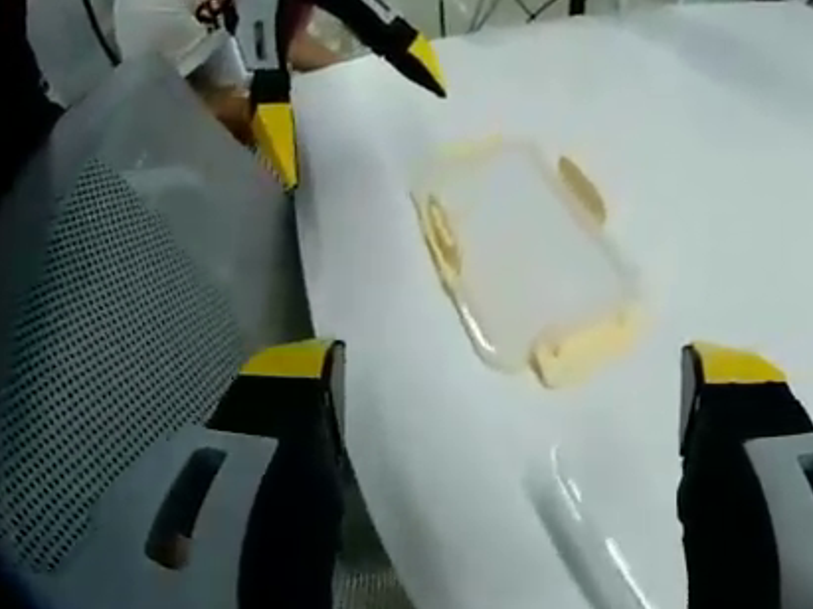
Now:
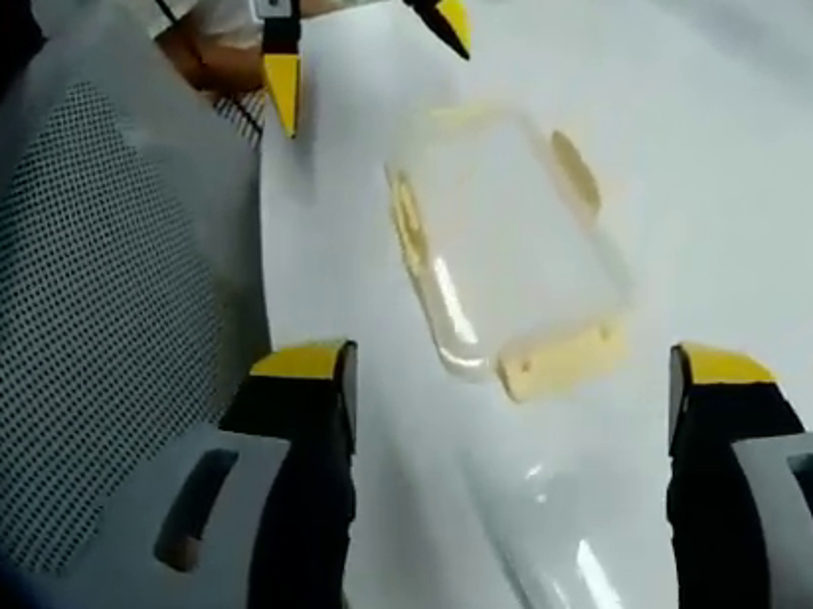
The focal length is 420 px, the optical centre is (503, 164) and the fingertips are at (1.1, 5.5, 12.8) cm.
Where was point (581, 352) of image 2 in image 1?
[602, 338]
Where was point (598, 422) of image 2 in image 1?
[622, 400]
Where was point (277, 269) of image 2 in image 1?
[319, 286]
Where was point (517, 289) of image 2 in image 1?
[539, 291]
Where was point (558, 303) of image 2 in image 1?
[577, 301]
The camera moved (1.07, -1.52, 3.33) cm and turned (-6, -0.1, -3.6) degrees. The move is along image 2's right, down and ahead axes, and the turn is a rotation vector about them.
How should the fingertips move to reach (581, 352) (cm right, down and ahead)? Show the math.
Same point in image 1: (602, 338)
Lens distortion: significant, but it mostly cancels in the depth
With the camera's turn undone = (602, 338) rotated by (6, 0.1, 3.6) degrees = (590, 294)
Parallax in y = 294 - 352 = -58 px
Pixels from centre = 294 - 164 = 130 px
Depth = (focal length * move down - pixels from centre * move ahead) / parallax = (420 * (-1.52) - 130 * 3.33) / (-58) = (-638.4 - 432.9) / (-58) = -1071.3 / (-58) = 18.5 cm
Right of the camera ~ 3.7 cm
Down from the camera ~ 9.0 cm
From the fingertips = (right, down, depth) - fingertips = (3.7, 9.0, 18.5) - (1.1, 5.5, 12.8) = (2.6, 3.5, 5.7) cm
If I closed now, would that point be between the fingertips? no
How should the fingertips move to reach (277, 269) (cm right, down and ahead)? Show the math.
Same point in image 1: (319, 286)
Lens distortion: too large to triangulate
Depth by eye ~ 21.3 cm
Right of the camera ~ -13.1 cm
Down from the camera ~ 6.1 cm
From the fingertips = (right, down, depth) - fingertips = (-13.1, 6.1, 21.3) - (1.1, 5.5, 12.8) = (-14.2, 0.6, 8.5) cm
If I closed now, would that point be between the fingertips? no
